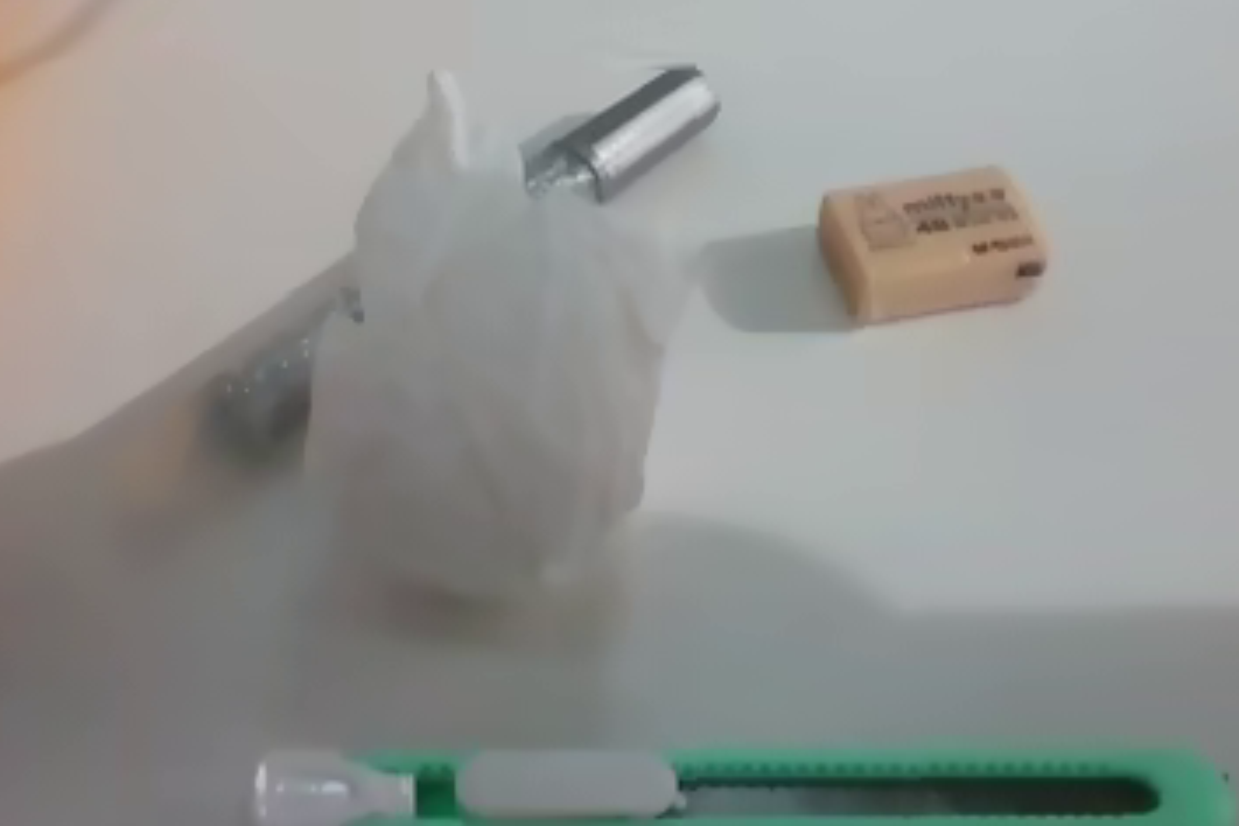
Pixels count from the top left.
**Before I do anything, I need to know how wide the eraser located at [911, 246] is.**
2.2 centimetres

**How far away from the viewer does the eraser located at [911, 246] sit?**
It's about 34.7 centimetres away.

